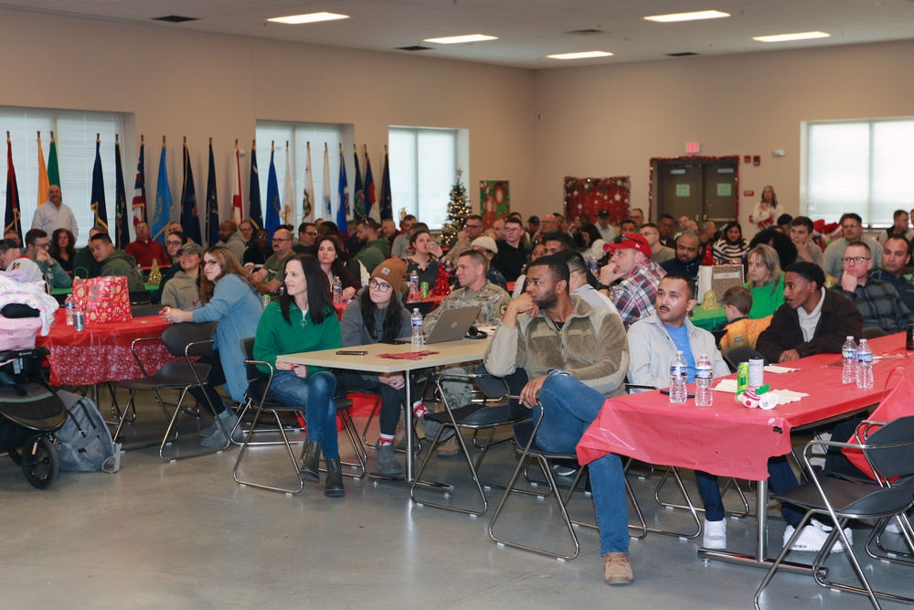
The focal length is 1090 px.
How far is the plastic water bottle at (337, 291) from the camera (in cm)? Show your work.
Endpoints: (337, 276), (337, 303)
Actual span ≈ 21.3 cm
Span in pixels = 303 - 276 = 27 px
Depth = focal length * actual span / span in pixels = 1090 * 21.3 / 27 = 859.9 cm
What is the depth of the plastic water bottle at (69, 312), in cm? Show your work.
Endpoints: (70, 293), (68, 325)
Actual span ≈ 20.4 cm
Span in pixels = sqrt((70 - 68)^2 + (325 - 293)^2) = 32 px
Depth = focal length * actual span / span in pixels = 1090 * 20.4 / 32 = 694.9 cm
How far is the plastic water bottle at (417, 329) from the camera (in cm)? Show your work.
Endpoints: (416, 308), (417, 347)
Actual span ≈ 21.6 cm
Span in pixels = sqrt((417 - 416)^2 + (347 - 308)^2) = 39 px
Depth = focal length * actual span / span in pixels = 1090 * 21.6 / 39 = 603.7 cm
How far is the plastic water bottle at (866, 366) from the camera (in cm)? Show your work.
Endpoints: (865, 338), (865, 388)
Actual span ≈ 20.7 cm
Span in pixels = 388 - 338 = 50 px
Depth = focal length * actual span / span in pixels = 1090 * 20.7 / 50 = 451.3 cm
